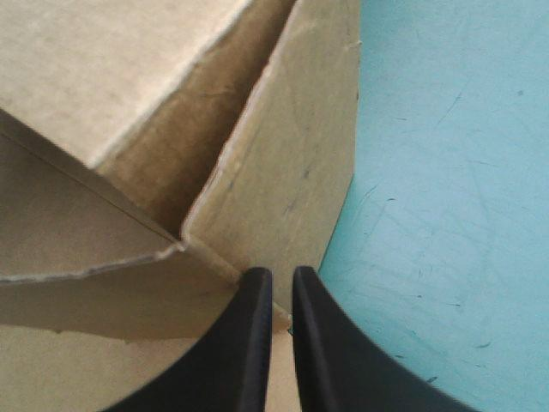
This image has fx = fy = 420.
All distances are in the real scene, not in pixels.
Query: Tell me how far it is between the spot at (282,361) and the spot at (539,383).
Result: approx. 132 millimeters
Query: How distant is the spot at (532,386) from the spot at (138,101)?
Result: approx. 239 millimeters
Query: Need to know how much deeper the spot at (282,361) is than the spot at (202,347).
Result: approx. 157 millimeters
Query: Which has the larger distance to the camera, the spot at (138,101) or the spot at (342,258)?
Result: the spot at (342,258)
Query: Which one is closer up, the spot at (511,106) or the spot at (539,383)?
Result: the spot at (539,383)
Query: What depth would a depth sensor at the camera report for the spot at (532,386)?
Result: approx. 217 millimeters
Query: Find the real distance, not the image one, between the spot at (202,347) and the spot at (342,258).
Result: approx. 180 millimeters
